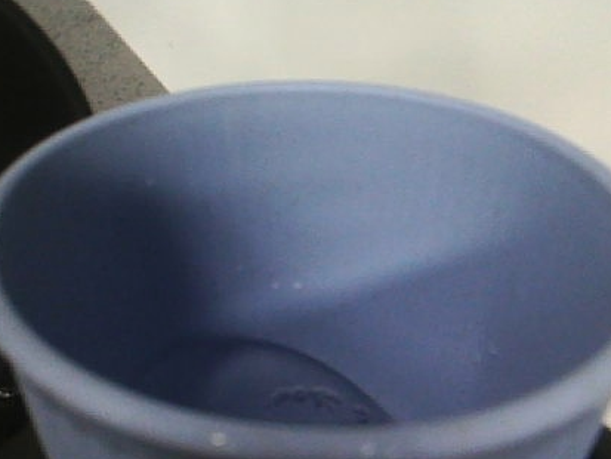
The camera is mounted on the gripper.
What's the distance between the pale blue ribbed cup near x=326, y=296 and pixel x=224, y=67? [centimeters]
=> 33.6 centimeters.
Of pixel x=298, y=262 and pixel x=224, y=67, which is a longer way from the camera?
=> Pixel x=224, y=67.
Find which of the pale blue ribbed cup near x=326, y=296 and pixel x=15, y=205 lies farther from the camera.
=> The pale blue ribbed cup near x=326, y=296.
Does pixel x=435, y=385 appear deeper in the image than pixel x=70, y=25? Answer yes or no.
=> No.
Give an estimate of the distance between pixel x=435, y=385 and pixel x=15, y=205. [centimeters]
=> 7.8 centimeters.
